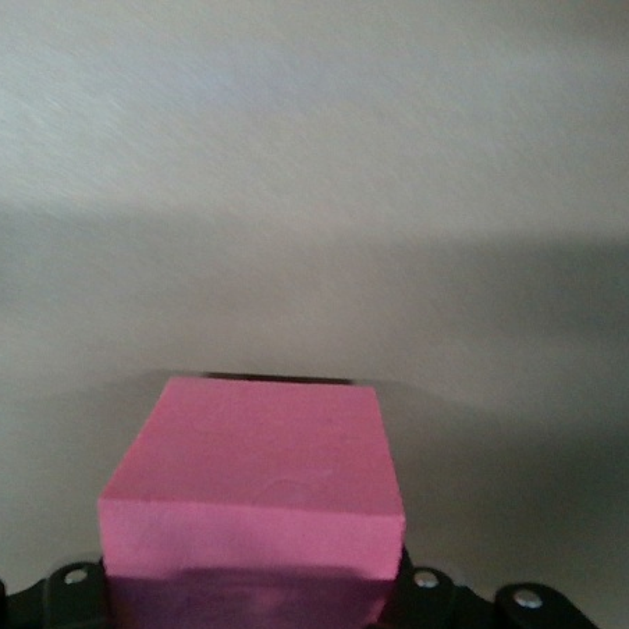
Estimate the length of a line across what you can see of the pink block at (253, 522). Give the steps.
Real size ≈ 5.9 cm
Endpoints: (100, 522), (404, 522)
Size in the image = 404 − 100 = 304 px
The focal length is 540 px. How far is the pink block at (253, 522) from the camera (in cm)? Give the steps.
Distance = focal length × real size / size in the image = 540 × 5.9 / 304 = 10.5 cm
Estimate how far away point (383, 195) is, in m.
0.154
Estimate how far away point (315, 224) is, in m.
0.156
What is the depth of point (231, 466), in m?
0.114
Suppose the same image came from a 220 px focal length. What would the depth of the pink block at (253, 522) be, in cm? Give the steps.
Distance = focal length × real size / size in the image = 220 × 5.9 / 304 = 4.3 cm
